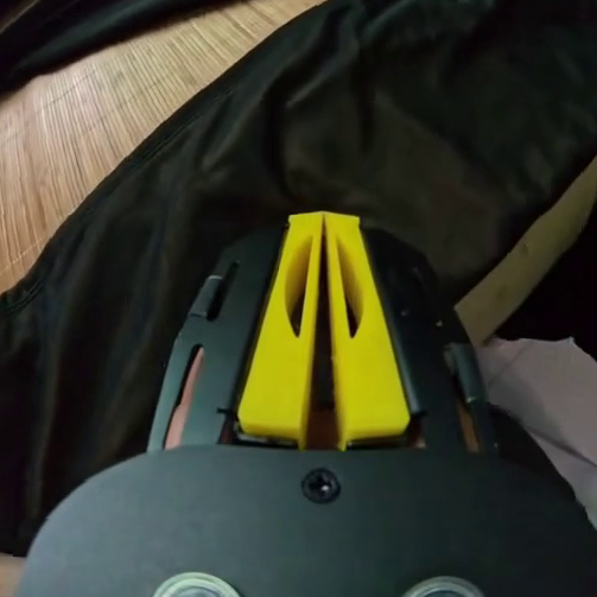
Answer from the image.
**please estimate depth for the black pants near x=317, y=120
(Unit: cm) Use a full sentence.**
From the lens, the black pants near x=317, y=120 are about 18.4 centimetres away.

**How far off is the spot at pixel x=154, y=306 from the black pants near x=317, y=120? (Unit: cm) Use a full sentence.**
From the black pants near x=317, y=120 to the spot at pixel x=154, y=306 it is 14.6 centimetres.

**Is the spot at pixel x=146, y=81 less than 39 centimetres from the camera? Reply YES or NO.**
YES

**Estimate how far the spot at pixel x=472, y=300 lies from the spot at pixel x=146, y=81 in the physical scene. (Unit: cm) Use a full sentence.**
The spot at pixel x=146, y=81 and the spot at pixel x=472, y=300 sit about 29.2 centimetres from each other.

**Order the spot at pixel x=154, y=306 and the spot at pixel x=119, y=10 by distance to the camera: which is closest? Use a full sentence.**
Comparing the spot at pixel x=154, y=306 with the spot at pixel x=119, y=10, the nearer to the camera is the spot at pixel x=154, y=306.

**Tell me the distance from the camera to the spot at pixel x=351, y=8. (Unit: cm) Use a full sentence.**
The distance from the camera to the spot at pixel x=351, y=8 is 19.5 centimetres.

